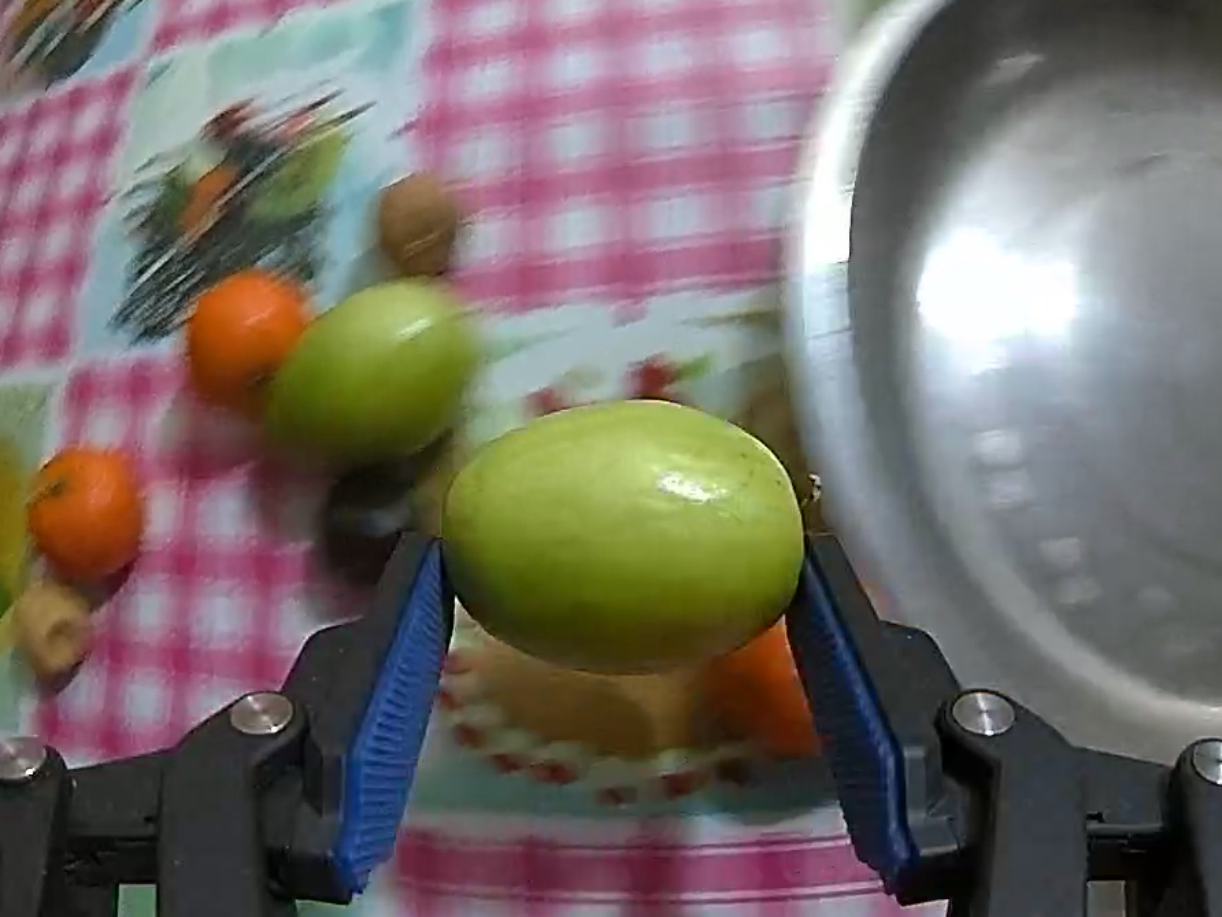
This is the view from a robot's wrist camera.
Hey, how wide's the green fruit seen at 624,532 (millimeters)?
49 mm
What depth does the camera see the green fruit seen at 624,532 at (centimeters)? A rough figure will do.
10 cm
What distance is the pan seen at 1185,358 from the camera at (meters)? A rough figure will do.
0.17 m
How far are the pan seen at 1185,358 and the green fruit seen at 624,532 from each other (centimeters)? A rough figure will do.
16 cm
